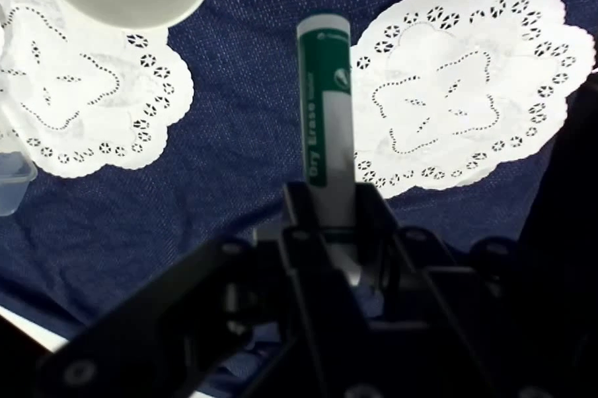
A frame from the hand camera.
> From the image, estimate how long the marker really is. Roughly is fine.
8 cm
> What depth does the camera see the marker at? Roughly is fine.
17 cm
> If I drew a straight line from the scalloped doily at (472, 62) to the marker at (323, 30), how long would it be? Roughly is fine.
30 cm
> Give me the depth of the scalloped doily at (472, 62). Roughly is fine.
41 cm
